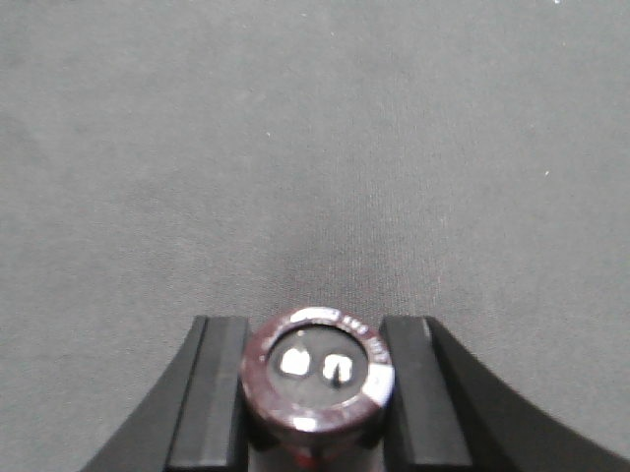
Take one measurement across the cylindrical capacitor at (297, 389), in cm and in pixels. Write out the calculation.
Real size: about 2.6 cm
Edge pixels: (243, 389), (391, 389)
Size in pixels = 391 - 243 = 148 px
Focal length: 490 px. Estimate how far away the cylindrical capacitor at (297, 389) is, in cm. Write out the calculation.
Depth = focal length * real size / size in pixels = 490 * 2.6 / 148 = 8.6 cm
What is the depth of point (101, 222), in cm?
38.1
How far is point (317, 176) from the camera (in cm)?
41.1
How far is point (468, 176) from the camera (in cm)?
41.4
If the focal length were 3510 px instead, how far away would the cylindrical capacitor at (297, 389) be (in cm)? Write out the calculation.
Depth = focal length * real size / size in pixels = 3510 * 2.6 / 148 = 61.7 cm
